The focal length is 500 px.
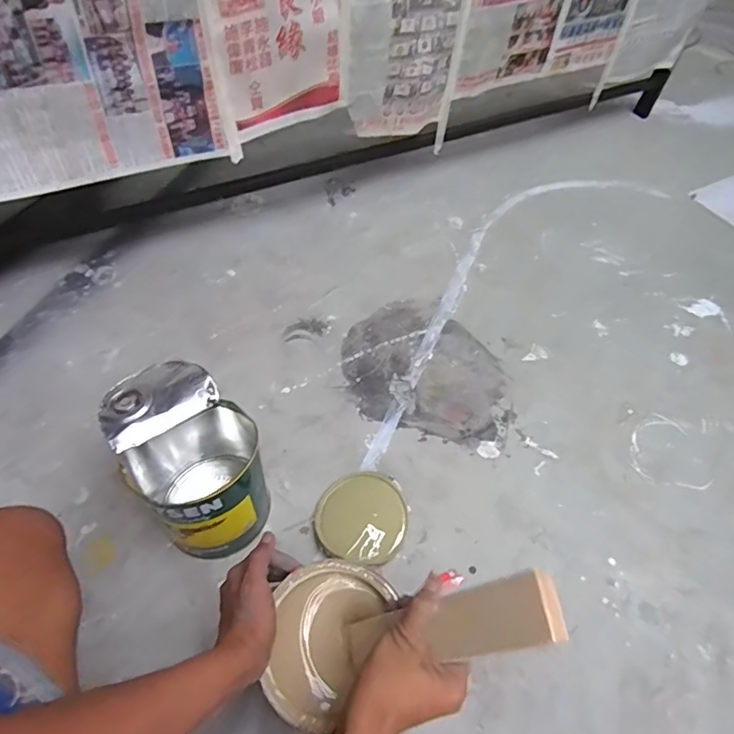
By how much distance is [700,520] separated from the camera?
2.736 feet

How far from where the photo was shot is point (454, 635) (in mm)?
426

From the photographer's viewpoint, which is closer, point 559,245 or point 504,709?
point 504,709

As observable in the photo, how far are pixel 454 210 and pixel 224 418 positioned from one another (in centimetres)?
84.2

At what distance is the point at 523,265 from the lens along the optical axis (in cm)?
120.2

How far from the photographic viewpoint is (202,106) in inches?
36.79

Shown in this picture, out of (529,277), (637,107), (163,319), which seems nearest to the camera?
(163,319)

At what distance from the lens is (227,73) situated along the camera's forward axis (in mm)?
923

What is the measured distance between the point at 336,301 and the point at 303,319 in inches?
3.39

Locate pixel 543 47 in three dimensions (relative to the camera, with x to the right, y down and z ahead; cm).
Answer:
(43.2, -78.2, 123.5)

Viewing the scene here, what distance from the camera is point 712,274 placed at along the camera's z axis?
48.15 inches

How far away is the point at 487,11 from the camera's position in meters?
1.09

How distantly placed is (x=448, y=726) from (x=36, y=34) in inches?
44.40

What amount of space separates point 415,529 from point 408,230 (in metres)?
0.75

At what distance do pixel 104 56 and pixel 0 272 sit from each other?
1.618 ft

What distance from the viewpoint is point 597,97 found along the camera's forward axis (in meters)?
1.48

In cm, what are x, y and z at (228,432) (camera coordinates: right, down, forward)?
(-21.7, 10.3, 79.3)

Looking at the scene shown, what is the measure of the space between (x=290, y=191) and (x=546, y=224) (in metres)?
0.67

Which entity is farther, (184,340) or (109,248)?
(109,248)

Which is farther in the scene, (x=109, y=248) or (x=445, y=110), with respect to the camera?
(x=445, y=110)

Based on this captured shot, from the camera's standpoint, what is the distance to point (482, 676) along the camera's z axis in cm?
68.4

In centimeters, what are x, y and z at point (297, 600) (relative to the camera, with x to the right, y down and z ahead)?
(-7.8, 26.1, 56.4)

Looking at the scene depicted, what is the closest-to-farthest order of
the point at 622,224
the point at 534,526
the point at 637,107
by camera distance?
the point at 534,526 → the point at 622,224 → the point at 637,107
